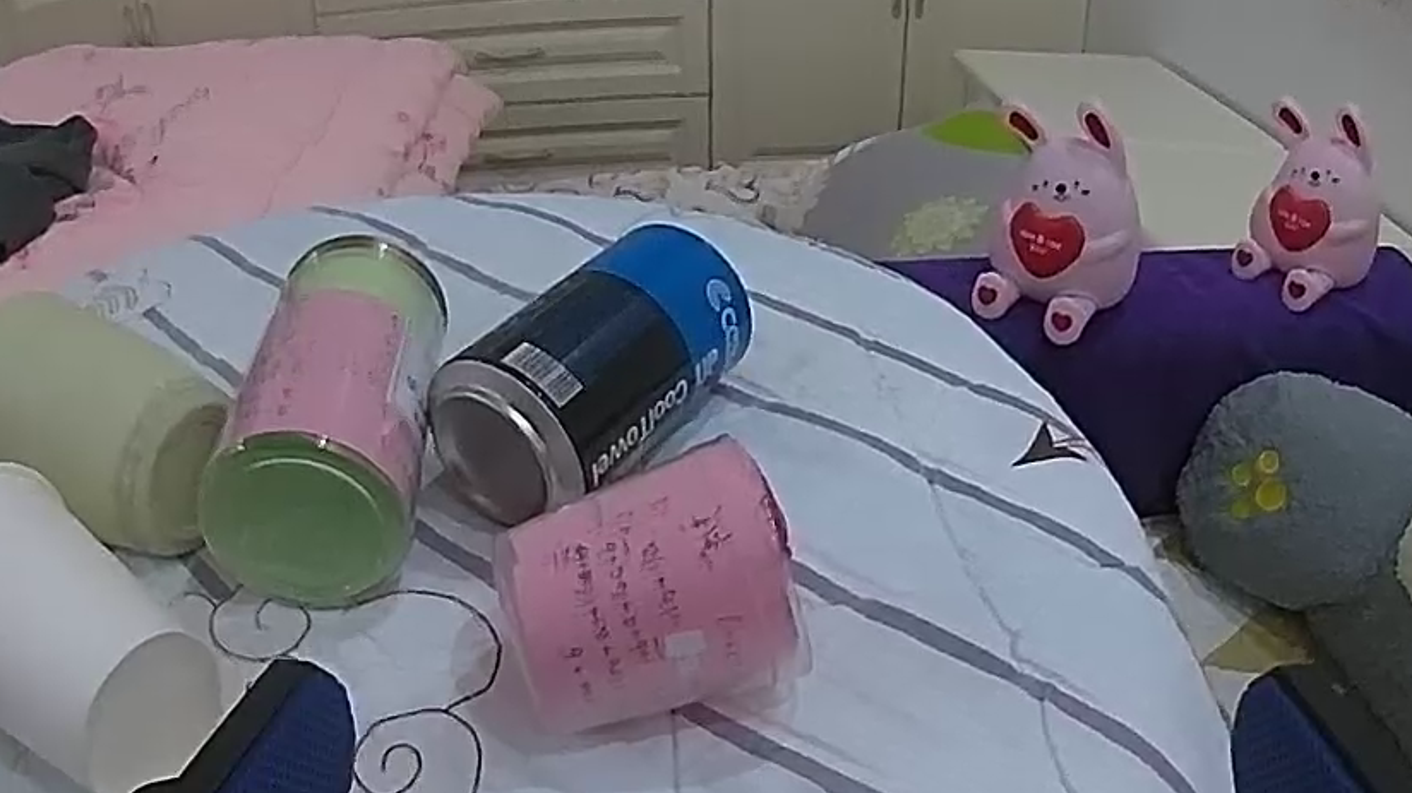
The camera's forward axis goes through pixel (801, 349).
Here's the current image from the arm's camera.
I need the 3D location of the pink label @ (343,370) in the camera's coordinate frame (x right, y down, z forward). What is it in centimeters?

(-13.1, -0.1, 29.5)

